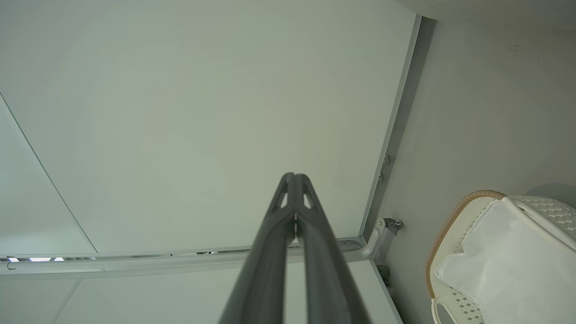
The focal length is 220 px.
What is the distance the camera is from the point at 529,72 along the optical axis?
390 millimetres

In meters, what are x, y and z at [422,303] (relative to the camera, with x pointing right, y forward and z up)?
(0.442, 0.704, -0.465)

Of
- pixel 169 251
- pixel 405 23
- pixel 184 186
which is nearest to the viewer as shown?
pixel 405 23

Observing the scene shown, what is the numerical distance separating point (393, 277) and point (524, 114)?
734mm

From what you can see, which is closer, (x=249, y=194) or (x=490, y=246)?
(x=490, y=246)

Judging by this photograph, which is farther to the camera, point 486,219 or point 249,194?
point 249,194

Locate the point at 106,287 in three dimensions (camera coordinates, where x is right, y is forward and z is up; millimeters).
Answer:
(-645, 759, -452)

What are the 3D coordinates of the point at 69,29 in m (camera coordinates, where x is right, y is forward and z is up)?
(-0.545, 0.519, 0.329)

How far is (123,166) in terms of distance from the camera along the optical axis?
717 mm

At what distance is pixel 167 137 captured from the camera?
0.69 m

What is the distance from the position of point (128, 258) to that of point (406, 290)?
3.558ft

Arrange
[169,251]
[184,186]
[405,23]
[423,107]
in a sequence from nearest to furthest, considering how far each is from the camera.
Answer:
1. [405,23]
2. [423,107]
3. [184,186]
4. [169,251]

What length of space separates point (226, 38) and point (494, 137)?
2.224ft

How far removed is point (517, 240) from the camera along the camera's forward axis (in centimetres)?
37.8

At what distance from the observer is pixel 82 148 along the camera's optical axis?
670 mm

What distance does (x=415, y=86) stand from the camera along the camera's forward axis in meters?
0.72

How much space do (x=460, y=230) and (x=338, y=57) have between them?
0.51 meters

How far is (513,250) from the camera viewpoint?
383 millimetres

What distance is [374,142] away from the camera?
0.78m

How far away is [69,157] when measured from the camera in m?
0.68

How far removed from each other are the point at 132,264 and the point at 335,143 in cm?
89.5

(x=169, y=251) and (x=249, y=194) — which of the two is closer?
(x=249, y=194)

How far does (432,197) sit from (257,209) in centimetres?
59.7
